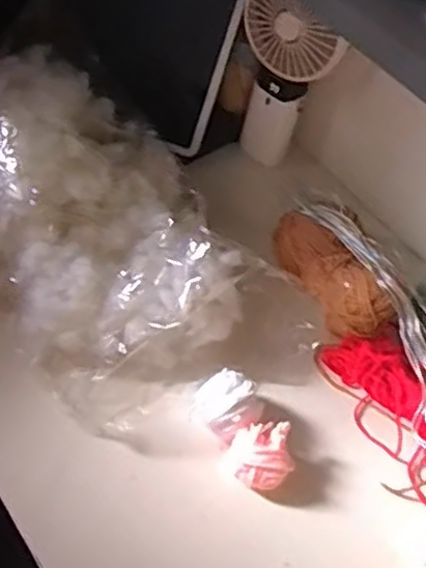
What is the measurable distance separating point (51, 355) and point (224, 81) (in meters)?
0.289

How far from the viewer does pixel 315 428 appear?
1.622 feet

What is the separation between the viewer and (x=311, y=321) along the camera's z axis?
0.505 m

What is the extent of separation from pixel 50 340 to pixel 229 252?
0.455 ft

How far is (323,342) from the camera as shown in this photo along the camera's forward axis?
0.506 metres

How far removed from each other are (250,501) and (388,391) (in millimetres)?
127

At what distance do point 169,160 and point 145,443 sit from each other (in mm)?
211

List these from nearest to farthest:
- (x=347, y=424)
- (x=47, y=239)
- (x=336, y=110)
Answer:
(x=47, y=239)
(x=347, y=424)
(x=336, y=110)

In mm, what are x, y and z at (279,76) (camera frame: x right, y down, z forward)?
(53, -168, 551)

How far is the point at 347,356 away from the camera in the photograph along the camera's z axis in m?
0.508

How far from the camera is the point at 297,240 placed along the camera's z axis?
0.540m

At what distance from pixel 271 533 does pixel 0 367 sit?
0.691 ft

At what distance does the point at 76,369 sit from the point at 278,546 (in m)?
0.176

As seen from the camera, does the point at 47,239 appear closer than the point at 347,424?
Yes

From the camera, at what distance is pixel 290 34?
20.20 inches

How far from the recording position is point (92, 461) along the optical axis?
1.492 feet

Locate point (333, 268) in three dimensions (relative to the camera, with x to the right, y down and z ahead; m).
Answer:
(0.089, -0.011, 0.516)

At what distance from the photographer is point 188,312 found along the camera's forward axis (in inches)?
18.75

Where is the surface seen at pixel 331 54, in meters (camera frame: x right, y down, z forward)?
(0.088, -0.171, 0.510)

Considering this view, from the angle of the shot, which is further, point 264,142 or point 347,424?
point 264,142

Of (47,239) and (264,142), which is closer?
(47,239)

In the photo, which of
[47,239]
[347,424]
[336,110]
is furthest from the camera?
[336,110]

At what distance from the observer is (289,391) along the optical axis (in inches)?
19.88
